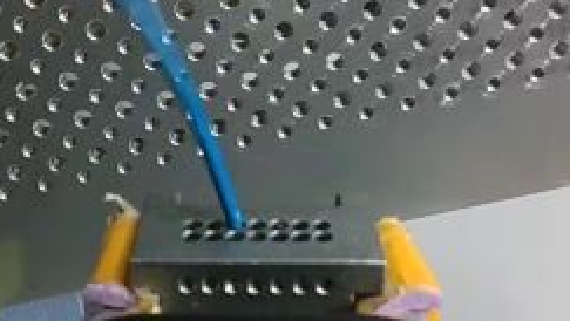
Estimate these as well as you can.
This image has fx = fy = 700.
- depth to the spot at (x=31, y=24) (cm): 30.0
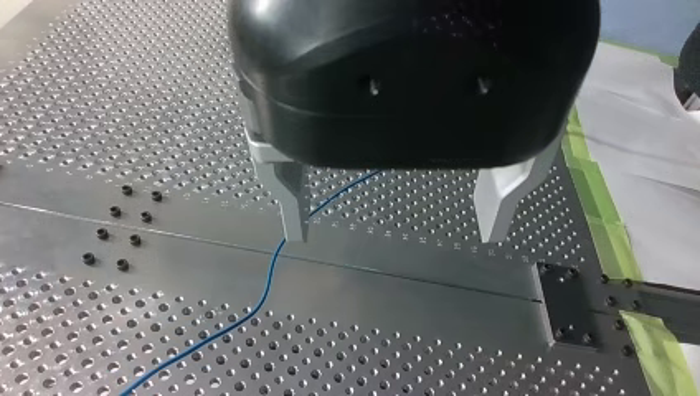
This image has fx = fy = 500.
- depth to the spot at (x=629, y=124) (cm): 84.5
